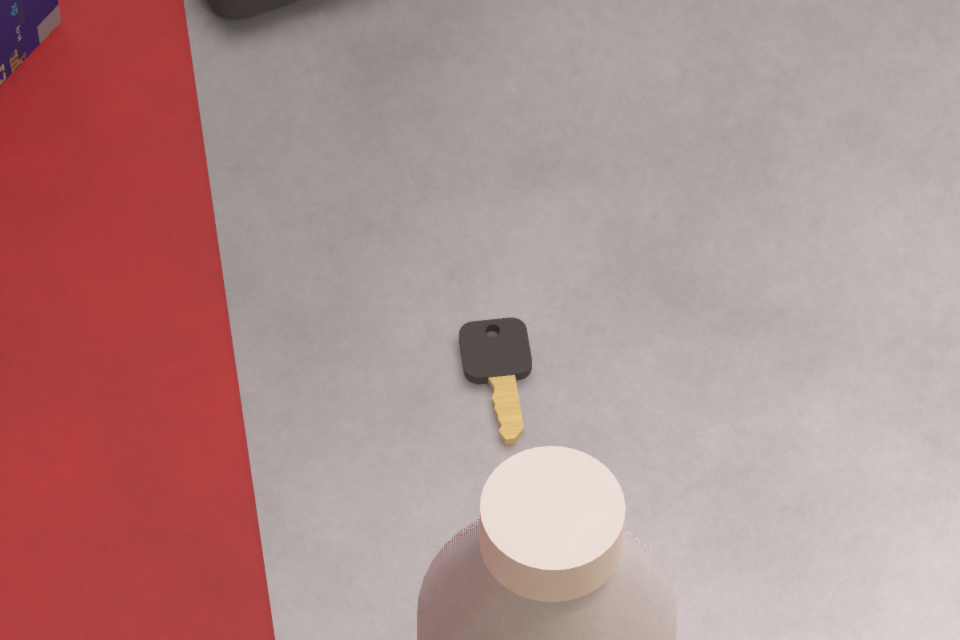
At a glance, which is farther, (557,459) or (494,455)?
(494,455)

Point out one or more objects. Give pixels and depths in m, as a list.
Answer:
- key (498,366): 0.856 m

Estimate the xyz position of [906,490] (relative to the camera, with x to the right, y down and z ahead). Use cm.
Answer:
(11.1, 4.4, 83.9)

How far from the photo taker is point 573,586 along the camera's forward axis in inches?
26.15

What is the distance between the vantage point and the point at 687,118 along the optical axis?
2.983 ft

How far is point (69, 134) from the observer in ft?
2.968

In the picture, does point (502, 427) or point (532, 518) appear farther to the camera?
point (502, 427)

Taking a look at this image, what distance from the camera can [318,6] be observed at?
932 millimetres

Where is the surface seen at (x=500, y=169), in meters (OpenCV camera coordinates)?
(0.006, -0.042, 0.898)

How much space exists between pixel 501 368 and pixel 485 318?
1.9 centimetres

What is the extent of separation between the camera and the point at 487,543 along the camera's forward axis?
0.665 metres

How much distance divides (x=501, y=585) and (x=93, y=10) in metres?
0.316

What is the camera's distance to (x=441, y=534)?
2.724 ft

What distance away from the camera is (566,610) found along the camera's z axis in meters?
0.673

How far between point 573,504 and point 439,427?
0.185 meters

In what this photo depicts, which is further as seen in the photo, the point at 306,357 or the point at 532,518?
the point at 306,357

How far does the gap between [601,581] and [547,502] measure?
2.0 cm

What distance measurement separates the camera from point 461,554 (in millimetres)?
691
